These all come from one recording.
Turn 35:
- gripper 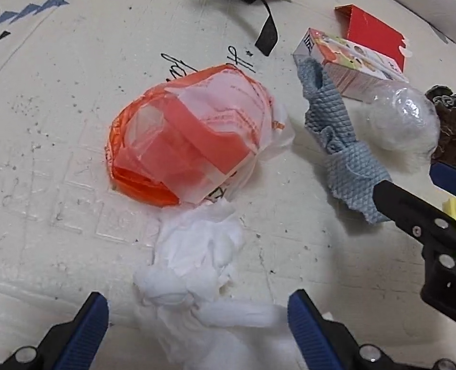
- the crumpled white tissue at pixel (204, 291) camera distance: 11.4 centimeters.
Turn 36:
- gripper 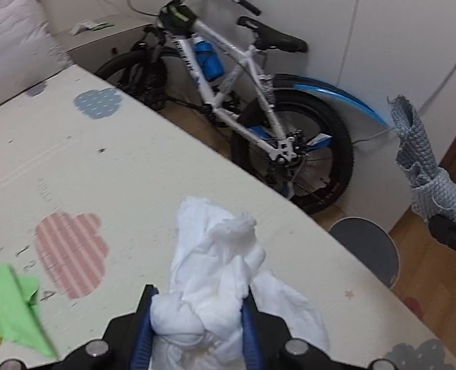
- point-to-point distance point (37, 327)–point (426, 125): 94.2 centimeters.
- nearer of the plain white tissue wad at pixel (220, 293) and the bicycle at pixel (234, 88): The plain white tissue wad.
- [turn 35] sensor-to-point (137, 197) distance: 14.6 centimeters.
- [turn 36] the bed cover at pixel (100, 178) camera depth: 45.1 centimeters.
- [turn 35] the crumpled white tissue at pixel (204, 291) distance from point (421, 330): 18.5 centimeters.
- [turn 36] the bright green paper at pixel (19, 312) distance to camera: 27.2 centimeters.
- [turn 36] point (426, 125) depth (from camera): 66.6 centimeters.
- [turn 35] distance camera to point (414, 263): 19.7 centimeters.
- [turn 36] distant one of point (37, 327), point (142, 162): Point (142, 162).
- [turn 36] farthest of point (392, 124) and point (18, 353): Point (392, 124).
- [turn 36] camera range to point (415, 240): 100.4 centimeters.
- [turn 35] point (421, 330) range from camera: 17.1 centimeters.
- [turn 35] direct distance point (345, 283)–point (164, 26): 24.5 centimeters.
